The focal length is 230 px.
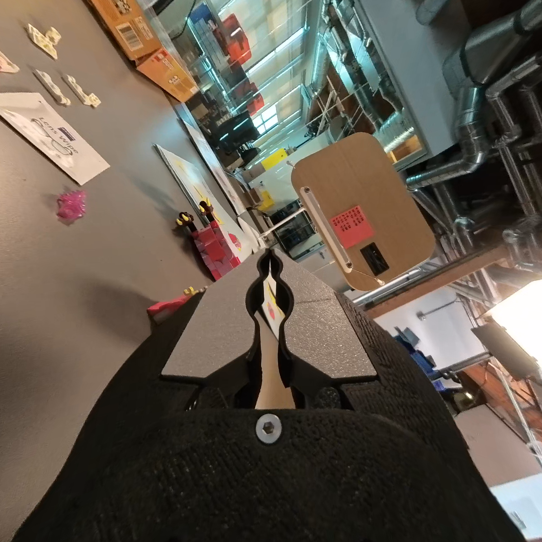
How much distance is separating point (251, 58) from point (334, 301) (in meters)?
6.00

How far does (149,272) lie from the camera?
0.17m

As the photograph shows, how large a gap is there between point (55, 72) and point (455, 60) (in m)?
3.29

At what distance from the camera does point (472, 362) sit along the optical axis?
0.76 metres

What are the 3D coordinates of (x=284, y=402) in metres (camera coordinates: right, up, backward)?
(0.016, -0.155, -0.268)

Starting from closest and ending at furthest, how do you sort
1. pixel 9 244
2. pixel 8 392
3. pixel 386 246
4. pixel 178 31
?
pixel 8 392 < pixel 9 244 < pixel 386 246 < pixel 178 31

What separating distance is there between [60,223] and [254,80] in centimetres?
639.3

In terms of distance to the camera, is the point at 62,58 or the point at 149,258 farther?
the point at 62,58

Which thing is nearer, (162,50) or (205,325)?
(205,325)

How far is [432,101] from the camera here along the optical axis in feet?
7.84

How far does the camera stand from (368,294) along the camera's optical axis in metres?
4.24

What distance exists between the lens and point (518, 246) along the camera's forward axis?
7.877 ft

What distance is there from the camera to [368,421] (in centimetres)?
5.1

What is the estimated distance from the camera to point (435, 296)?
468.7cm

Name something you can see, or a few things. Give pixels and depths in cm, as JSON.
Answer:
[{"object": "desk", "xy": [88, 264], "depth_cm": 13.0}, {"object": "white packet", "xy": [52, 137], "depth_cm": 15.0}, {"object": "red brick model", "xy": [214, 246], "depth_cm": 24.9}]

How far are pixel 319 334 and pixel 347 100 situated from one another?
20.759ft

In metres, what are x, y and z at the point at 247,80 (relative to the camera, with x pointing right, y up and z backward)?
(-0.437, 3.580, -4.262)

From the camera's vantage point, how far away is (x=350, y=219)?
1.705ft
